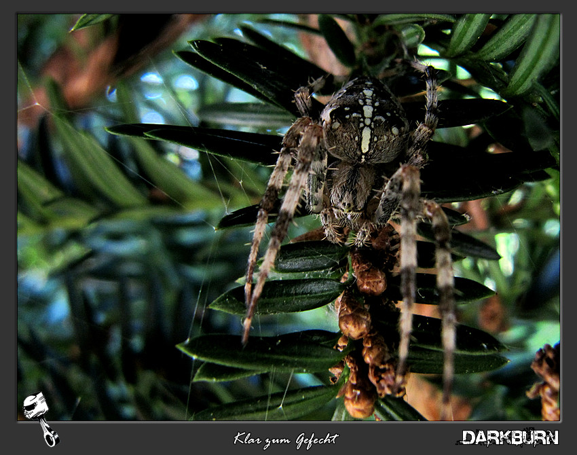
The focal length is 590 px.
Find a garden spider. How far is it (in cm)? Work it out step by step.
Position in the image: (362, 191)
Opposite edges: (321, 80), (446, 414)
Size in the image = √((446 − 321)² + (414 − 80)²) = 357 px
Actual size ≈ 3.6 cm
Distance = focal length × actual size ÷ size in the image = 590 × 3.6 ÷ 357 = 5.9 cm
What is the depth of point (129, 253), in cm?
8.0
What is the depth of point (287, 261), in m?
0.05
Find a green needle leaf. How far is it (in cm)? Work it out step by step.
Position in the image: (269, 352)
Opposite edges: (176, 346), (346, 352)
Size in the image = √((346 − 176)² + (352 − 346)²) = 170 px
Actual size ≈ 1.3 cm
Distance = focal length × actual size ÷ size in the image = 590 × 1.3 ÷ 170 = 4.5 cm
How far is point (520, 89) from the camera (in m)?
0.05
